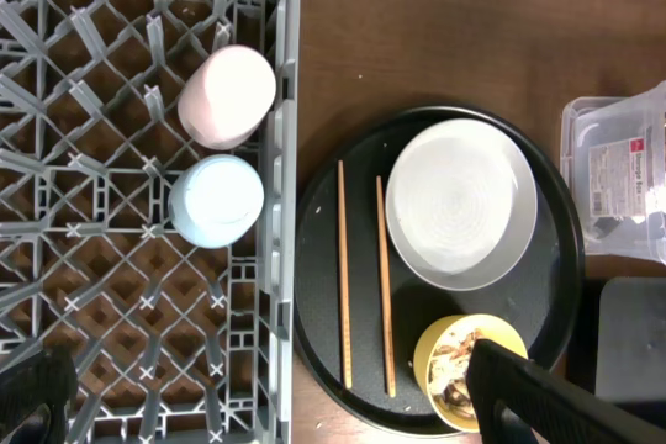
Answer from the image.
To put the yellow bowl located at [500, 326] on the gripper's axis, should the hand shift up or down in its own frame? Down.
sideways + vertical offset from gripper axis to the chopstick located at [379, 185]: 112mm right and 82mm down.
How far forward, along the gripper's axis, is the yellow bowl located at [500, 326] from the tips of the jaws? 264mm.
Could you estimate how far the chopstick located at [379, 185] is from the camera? 432mm.
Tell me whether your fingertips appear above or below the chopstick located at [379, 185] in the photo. Below.
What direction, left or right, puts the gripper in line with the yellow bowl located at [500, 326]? Right.
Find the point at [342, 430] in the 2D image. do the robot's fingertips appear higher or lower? Higher.
